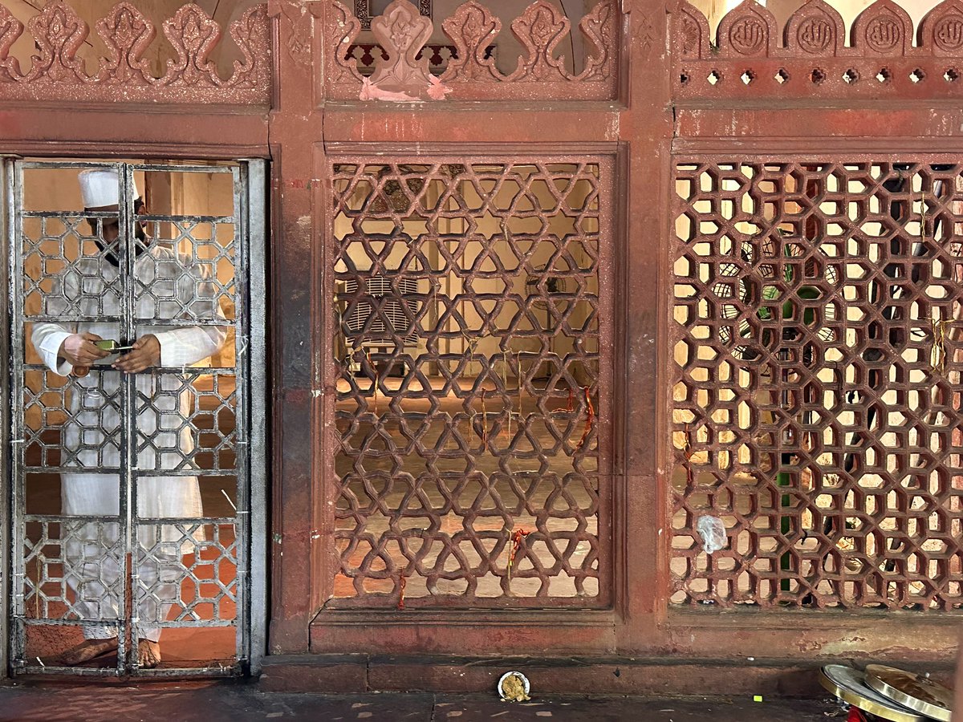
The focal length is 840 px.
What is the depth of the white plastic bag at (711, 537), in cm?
382.8
